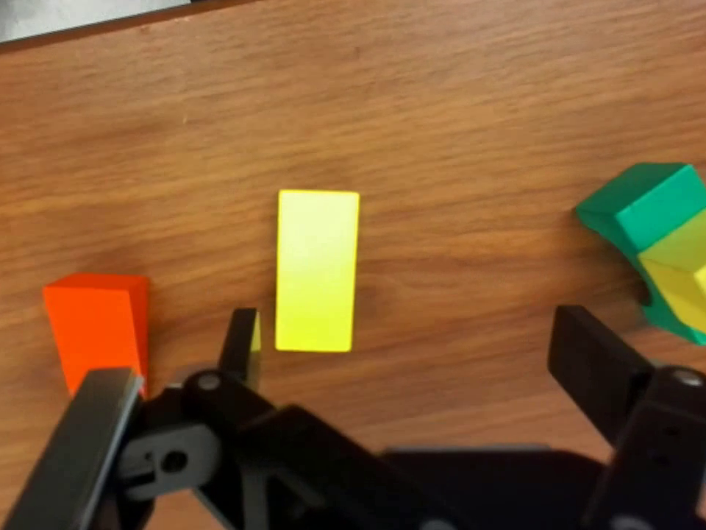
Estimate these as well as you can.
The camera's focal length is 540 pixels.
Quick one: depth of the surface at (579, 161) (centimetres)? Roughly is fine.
21 centimetres.
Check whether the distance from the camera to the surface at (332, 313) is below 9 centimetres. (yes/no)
No.
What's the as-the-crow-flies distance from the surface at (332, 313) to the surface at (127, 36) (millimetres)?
123 millimetres.
